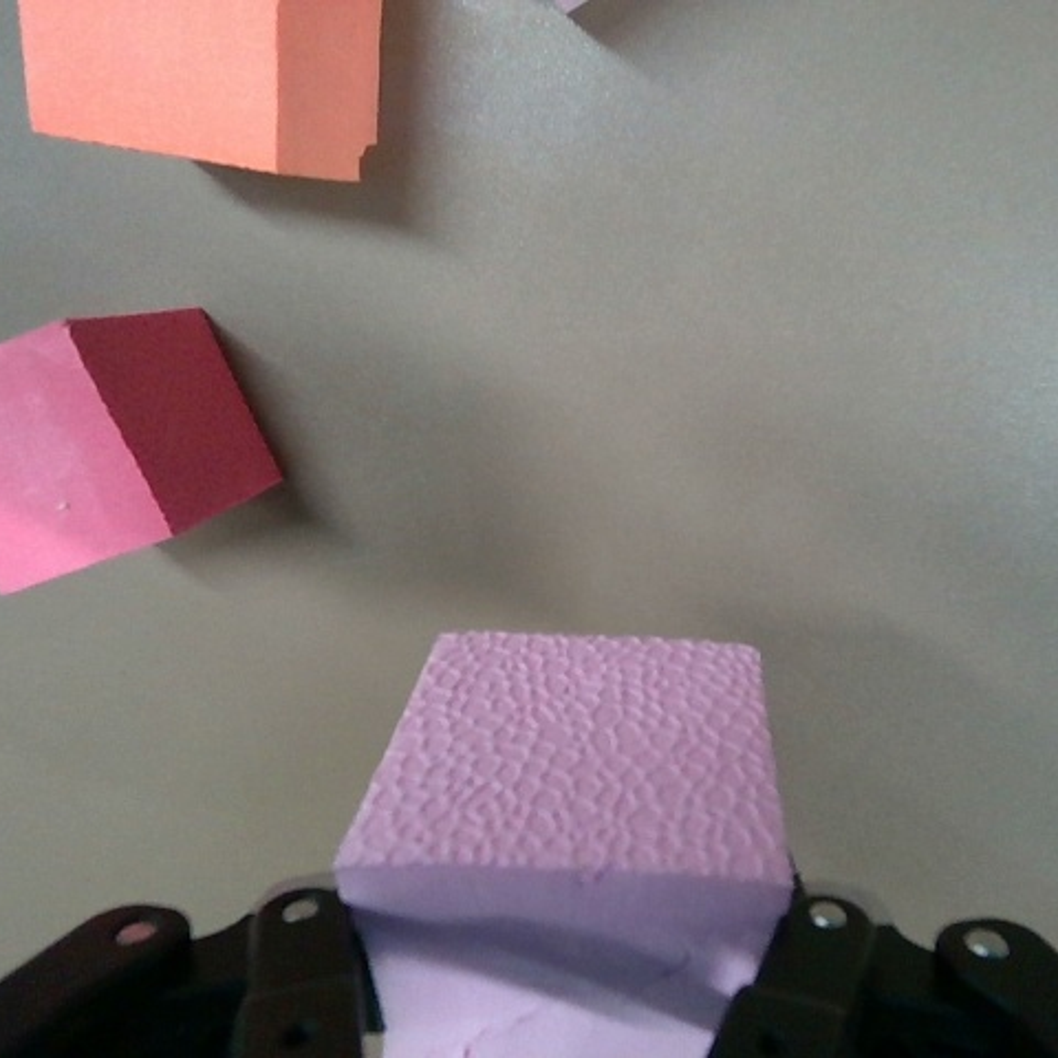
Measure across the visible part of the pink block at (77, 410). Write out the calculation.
Physical size ≈ 5.9 cm
Edges: (45, 328), (133, 549)
Apparent size = sqrt((133 - 45)^2 + (549 - 328)^2) = 238 px
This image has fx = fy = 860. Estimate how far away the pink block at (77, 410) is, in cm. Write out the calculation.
Distance = focal length * physical size / apparent size = 860 * 5.9 / 238 = 21.3 cm
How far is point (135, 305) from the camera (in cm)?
26.6
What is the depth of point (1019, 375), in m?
0.248
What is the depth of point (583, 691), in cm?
14.5
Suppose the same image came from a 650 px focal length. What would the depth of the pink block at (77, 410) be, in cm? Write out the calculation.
Distance = focal length * physical size / apparent size = 650 * 5.9 / 238 = 16.1 cm
